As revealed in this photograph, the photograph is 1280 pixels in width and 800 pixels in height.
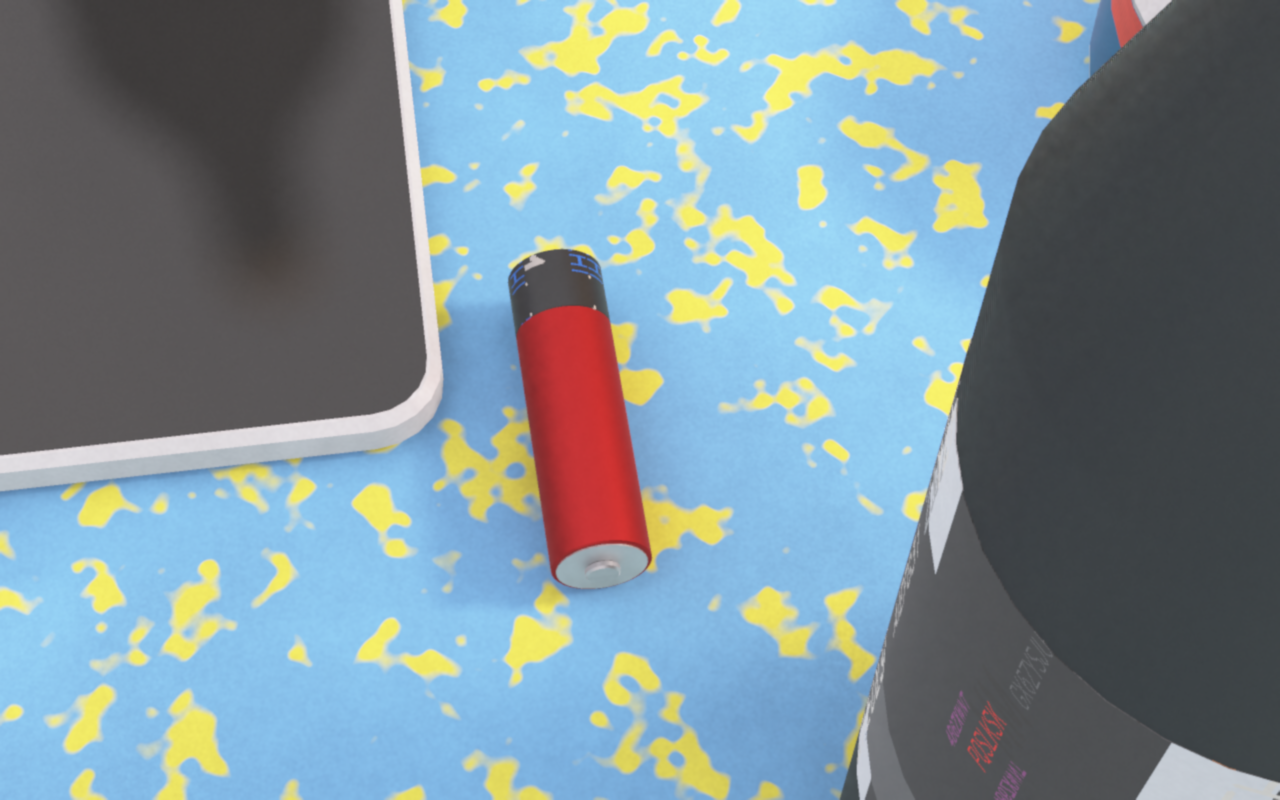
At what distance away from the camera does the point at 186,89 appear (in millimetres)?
329

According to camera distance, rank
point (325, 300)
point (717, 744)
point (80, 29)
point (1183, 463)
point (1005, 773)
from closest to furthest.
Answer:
point (1183, 463) < point (1005, 773) < point (717, 744) < point (325, 300) < point (80, 29)

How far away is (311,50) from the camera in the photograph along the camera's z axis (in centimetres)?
33.4

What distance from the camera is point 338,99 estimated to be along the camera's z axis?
1.079ft

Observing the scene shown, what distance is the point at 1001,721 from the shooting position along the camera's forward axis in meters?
0.179

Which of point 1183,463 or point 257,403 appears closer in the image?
point 1183,463

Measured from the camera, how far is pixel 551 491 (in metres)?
0.289

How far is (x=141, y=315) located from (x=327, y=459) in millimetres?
35

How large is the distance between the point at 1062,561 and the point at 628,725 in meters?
0.136

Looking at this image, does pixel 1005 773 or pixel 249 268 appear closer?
pixel 1005 773

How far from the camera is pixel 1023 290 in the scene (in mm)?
151

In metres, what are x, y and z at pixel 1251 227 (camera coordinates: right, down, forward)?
(0.038, -0.011, 0.129)

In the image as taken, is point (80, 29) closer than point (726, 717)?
No

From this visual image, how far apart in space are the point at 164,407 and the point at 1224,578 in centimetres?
19.2

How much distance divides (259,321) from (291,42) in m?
0.054

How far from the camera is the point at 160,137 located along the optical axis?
1.063 feet

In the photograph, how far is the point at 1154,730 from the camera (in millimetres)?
160

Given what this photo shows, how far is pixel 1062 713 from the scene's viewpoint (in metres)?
0.169

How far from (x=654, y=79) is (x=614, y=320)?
0.159 ft

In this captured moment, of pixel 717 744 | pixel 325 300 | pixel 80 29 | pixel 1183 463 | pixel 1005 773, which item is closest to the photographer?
pixel 1183 463

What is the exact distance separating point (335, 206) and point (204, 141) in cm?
2.5

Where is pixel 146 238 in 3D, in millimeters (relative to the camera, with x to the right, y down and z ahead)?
(-75, -25, 314)

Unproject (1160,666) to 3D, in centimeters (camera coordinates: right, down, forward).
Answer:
(3.9, 2.0, 15.3)
